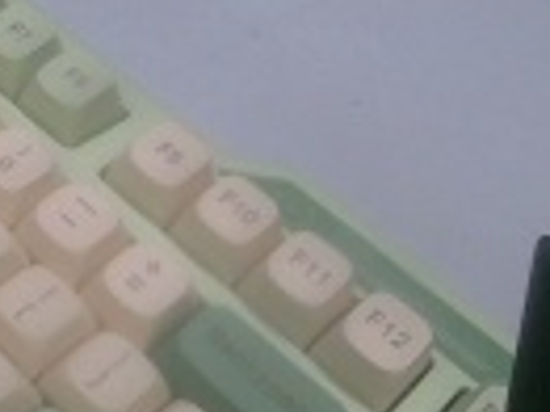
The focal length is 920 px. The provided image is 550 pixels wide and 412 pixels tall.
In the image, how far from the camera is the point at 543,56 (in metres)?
0.367

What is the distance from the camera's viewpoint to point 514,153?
0.314 metres

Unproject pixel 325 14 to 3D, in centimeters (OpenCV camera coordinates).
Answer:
(1.6, -6.7, 33.6)

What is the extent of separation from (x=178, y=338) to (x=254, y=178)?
55 millimetres

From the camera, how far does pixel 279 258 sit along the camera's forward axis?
0.596 feet

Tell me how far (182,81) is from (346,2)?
0.094m

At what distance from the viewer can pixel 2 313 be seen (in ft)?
0.515

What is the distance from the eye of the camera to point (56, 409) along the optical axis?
0.498 ft

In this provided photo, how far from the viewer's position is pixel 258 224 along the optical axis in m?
0.185

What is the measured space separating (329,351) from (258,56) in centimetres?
14.8

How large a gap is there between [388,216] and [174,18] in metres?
0.097

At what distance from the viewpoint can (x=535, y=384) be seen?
0.100m

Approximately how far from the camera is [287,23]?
12.76 inches

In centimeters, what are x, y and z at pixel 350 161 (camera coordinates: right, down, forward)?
(2.1, -1.3, 28.0)

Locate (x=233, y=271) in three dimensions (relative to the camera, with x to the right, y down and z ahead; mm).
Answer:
(-9, 13, 182)

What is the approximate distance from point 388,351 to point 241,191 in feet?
0.142

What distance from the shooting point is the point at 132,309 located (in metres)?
0.165
